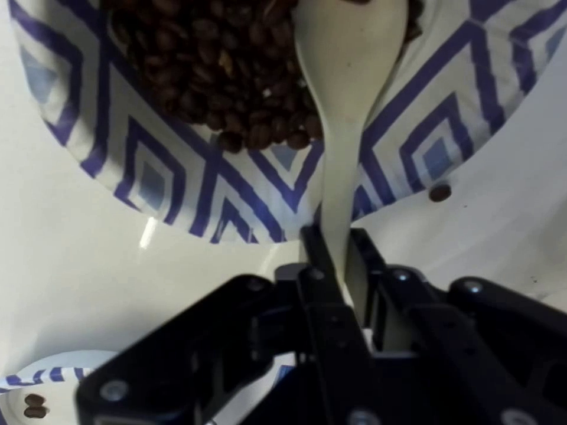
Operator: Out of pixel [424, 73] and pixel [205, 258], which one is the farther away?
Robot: Pixel [205, 258].
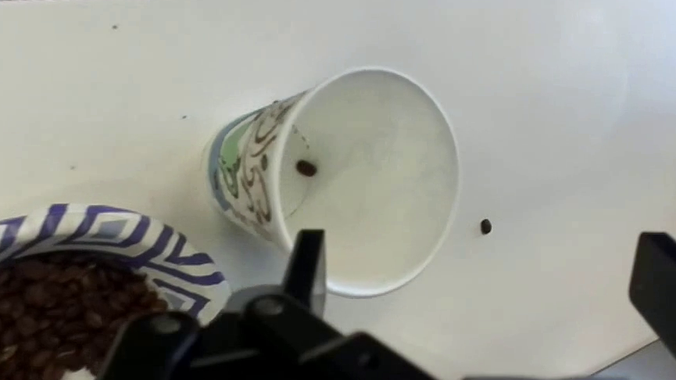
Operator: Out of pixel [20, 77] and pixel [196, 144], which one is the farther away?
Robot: Pixel [196, 144].
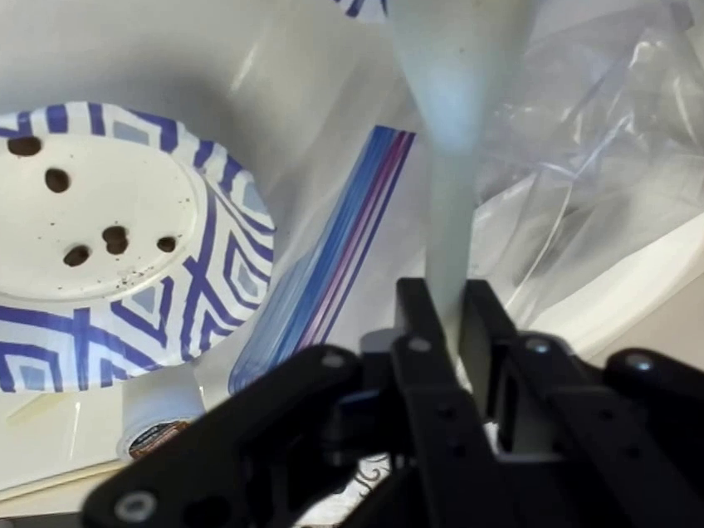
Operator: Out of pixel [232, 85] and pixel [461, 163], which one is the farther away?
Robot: Pixel [232, 85].
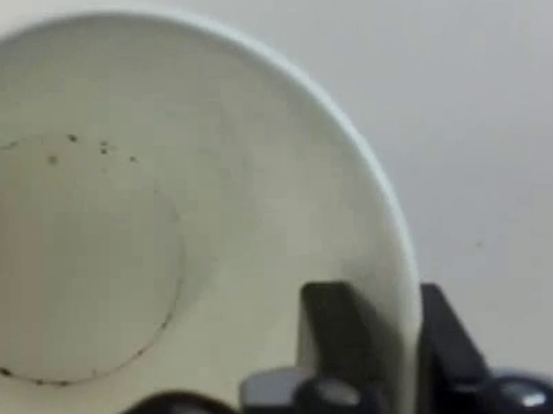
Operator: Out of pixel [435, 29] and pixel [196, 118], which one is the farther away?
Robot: Pixel [435, 29].
